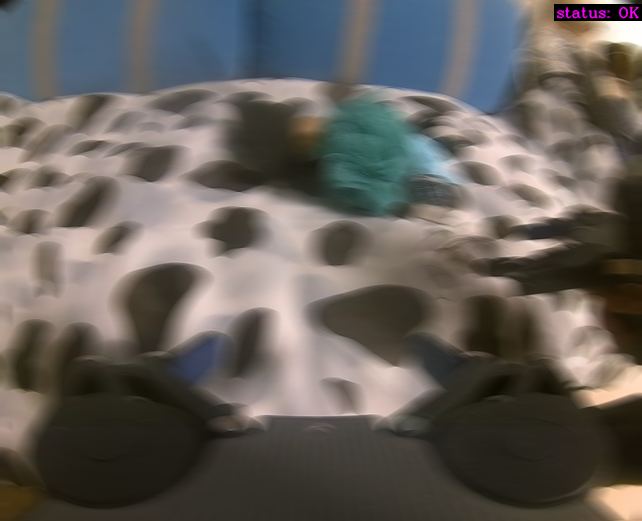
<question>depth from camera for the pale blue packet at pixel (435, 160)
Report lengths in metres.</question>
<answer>0.362 meters</answer>
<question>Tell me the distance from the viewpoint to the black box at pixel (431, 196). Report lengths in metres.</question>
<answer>0.318 meters</answer>
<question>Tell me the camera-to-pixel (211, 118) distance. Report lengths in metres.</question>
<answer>0.365 meters</answer>
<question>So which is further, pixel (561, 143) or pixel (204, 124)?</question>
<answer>Pixel (561, 143)</answer>
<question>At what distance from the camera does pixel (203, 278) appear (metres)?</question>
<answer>0.246 meters</answer>
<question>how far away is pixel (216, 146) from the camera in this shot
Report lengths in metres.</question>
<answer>0.339 meters</answer>
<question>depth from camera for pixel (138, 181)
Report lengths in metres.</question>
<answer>0.286 meters</answer>
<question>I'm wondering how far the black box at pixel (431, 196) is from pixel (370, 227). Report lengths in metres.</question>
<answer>0.085 meters</answer>
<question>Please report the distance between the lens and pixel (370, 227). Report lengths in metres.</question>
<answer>0.310 meters</answer>
